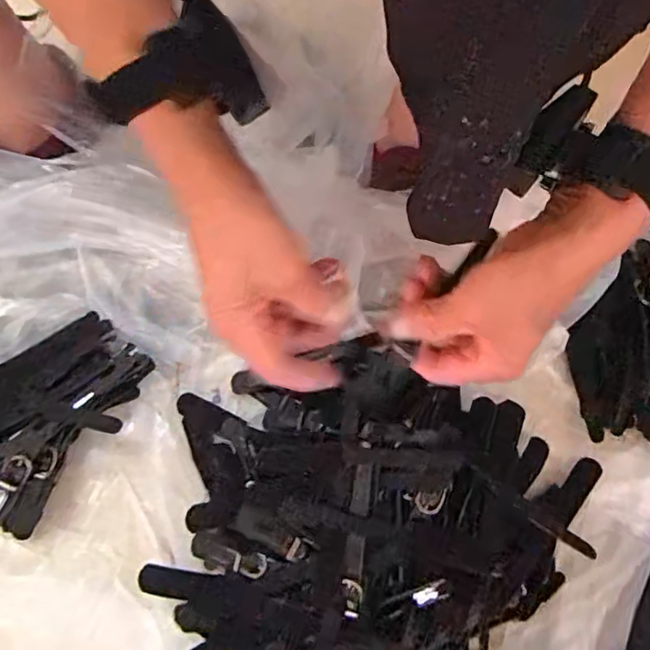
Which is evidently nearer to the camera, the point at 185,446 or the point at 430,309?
the point at 430,309

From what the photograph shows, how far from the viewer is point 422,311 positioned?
33.0 cm

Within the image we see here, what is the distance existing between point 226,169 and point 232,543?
25.6 centimetres

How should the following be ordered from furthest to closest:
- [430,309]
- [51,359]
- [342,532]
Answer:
[51,359], [342,532], [430,309]

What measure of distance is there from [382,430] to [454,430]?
1.99 inches

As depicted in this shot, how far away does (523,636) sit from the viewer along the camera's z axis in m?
0.402

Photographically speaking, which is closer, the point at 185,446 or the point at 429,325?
the point at 429,325

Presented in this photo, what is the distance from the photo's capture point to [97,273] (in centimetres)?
42.9

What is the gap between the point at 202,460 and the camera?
43.7 centimetres

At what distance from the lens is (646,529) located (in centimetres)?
40.3

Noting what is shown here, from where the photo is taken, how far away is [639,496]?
0.413 metres

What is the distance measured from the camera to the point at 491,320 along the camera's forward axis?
0.309 meters

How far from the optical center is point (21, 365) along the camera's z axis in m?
0.426

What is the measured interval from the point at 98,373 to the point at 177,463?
3.41 inches

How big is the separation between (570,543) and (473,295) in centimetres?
21.4

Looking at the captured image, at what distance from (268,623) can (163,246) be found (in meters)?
0.245

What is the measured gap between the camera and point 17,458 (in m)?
0.401

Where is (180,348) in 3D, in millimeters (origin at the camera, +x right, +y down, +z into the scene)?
(-110, 15, 453)

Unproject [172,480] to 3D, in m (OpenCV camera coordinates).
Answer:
(-0.107, 0.107, 0.433)

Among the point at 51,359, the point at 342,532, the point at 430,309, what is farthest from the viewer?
the point at 51,359

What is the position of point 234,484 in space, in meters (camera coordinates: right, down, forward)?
(-0.062, 0.108, 0.423)

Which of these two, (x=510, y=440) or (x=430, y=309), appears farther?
(x=510, y=440)

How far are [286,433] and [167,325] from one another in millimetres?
126
